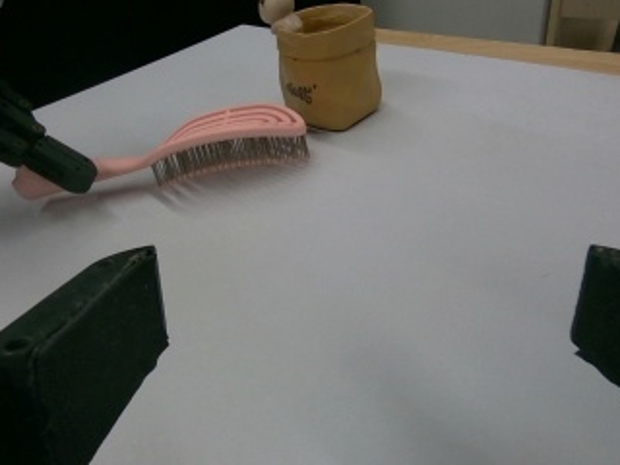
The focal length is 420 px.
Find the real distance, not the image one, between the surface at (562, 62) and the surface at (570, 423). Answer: 37.8 centimeters
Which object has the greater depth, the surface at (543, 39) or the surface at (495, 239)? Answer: the surface at (543, 39)
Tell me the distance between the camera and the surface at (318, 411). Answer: 16.6 centimeters
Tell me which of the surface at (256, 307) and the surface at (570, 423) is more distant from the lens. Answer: the surface at (256, 307)
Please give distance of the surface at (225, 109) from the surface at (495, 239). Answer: 22.2 centimeters
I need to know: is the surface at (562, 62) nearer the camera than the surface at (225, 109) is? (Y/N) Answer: N
